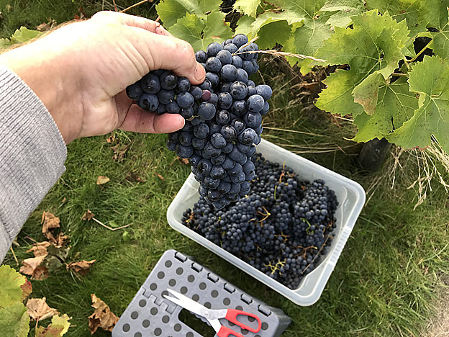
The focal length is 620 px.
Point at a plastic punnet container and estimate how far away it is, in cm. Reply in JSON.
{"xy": [304, 171], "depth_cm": 110.7}
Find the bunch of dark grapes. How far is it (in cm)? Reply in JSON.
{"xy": [213, 116], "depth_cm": 66.8}
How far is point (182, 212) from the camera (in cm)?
111.0
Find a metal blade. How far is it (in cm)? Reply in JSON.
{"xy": [187, 303], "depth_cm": 98.1}
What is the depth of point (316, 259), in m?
1.054
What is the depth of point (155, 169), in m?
1.227
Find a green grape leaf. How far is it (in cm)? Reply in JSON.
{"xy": [362, 60], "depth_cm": 74.1}
